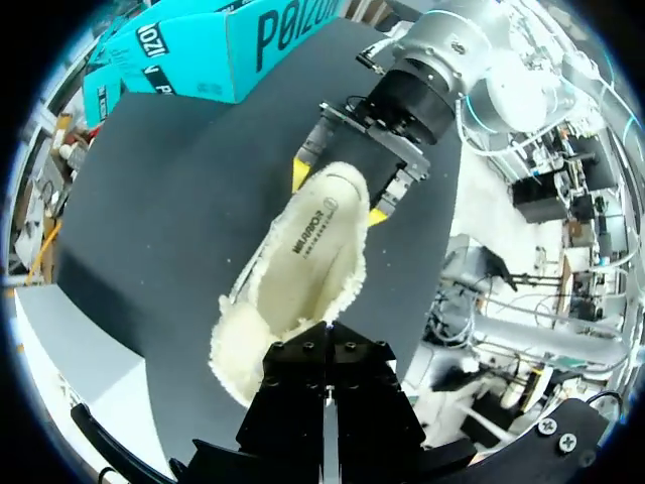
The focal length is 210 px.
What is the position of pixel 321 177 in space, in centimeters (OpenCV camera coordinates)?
(-0.6, -7.4, 21.6)

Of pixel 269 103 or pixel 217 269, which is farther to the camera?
pixel 269 103

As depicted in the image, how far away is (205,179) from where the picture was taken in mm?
219

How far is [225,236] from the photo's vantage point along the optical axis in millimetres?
224

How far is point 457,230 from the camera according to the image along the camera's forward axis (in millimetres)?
1251

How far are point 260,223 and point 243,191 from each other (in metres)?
0.045

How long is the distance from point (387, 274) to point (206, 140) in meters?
0.302

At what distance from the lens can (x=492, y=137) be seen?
1239 mm

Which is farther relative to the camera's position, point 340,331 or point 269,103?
point 269,103

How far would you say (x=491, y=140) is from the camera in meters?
1.244

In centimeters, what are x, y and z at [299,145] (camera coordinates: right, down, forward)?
(-3.6, -13.3, 25.3)

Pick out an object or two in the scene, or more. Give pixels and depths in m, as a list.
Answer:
- insole (311,232): 0.218 m

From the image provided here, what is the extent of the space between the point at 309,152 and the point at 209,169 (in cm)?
13.2

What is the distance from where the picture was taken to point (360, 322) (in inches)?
10.31

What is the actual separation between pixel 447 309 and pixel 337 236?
3.168ft

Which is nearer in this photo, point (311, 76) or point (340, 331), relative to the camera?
point (340, 331)

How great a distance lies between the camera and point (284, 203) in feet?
0.802

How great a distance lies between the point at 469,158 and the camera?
1.367m
